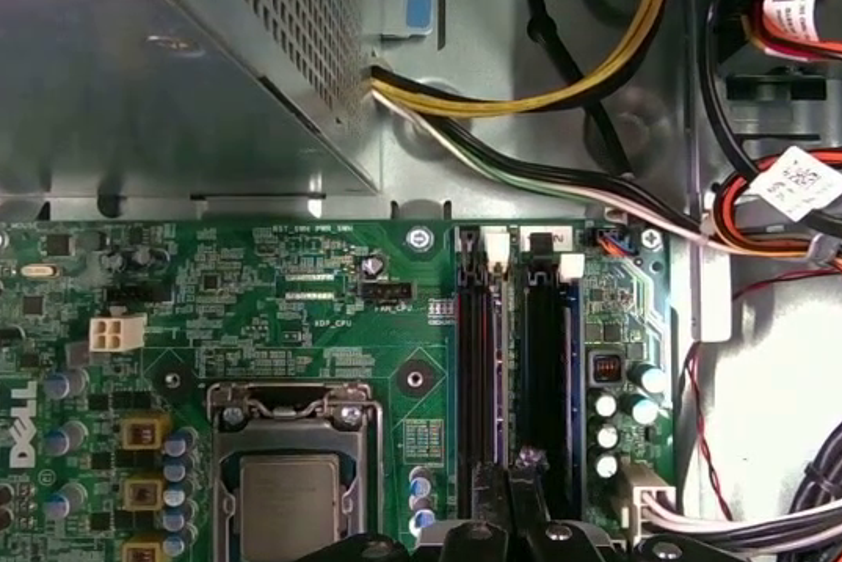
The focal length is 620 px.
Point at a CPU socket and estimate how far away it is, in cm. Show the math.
Position in the image: (298, 449)
Edges: (212, 489), (382, 483)
Apparent span = √((382 − 212)² + (489 − 483)²) = 170 px
Actual span ≈ 5.1 cm
Distance = focal length × actual span / apparent span = 620 × 5.1 / 170 = 18.6 cm
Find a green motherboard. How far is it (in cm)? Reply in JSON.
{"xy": [210, 399], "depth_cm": 18.8}
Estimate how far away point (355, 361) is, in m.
0.194
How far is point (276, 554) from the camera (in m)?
0.185
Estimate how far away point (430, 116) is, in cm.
18.4
